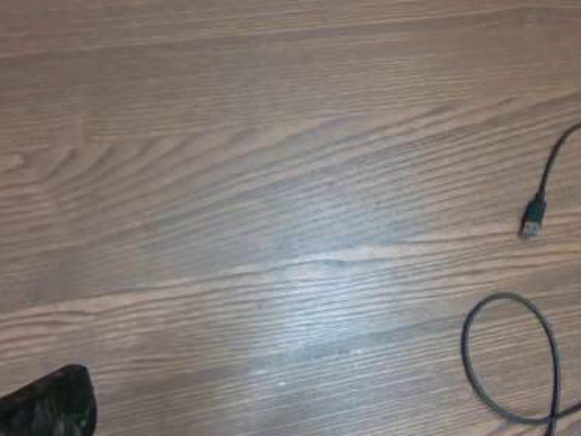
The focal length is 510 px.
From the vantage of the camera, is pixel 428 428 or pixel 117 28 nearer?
pixel 428 428

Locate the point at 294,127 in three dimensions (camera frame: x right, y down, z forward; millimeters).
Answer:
(5, -80, 454)

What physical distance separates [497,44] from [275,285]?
1.087ft

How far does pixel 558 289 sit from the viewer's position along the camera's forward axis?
0.433 meters

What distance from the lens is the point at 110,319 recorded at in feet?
1.317

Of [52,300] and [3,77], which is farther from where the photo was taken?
[3,77]

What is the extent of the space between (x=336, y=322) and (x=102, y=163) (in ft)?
0.757

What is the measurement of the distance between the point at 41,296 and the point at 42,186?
8.7 cm

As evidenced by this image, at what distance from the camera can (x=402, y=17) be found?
1.624 feet

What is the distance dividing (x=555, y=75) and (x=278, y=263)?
342 millimetres

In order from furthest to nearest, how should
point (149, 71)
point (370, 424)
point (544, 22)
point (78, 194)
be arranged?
point (544, 22), point (149, 71), point (78, 194), point (370, 424)

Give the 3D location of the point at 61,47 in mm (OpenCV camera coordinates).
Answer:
(-194, -146, 458)

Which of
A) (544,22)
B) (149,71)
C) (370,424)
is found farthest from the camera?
(544,22)

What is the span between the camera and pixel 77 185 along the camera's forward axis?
42.7cm

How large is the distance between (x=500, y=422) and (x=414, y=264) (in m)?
0.147

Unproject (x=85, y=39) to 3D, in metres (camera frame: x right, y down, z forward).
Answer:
(-0.176, -0.155, 0.462)

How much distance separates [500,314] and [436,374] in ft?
0.257

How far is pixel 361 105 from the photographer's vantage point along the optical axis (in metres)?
0.466

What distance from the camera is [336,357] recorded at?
15.94 inches

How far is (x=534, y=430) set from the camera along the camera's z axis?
399mm

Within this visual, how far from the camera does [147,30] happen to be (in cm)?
46.9

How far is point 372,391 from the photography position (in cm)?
40.0
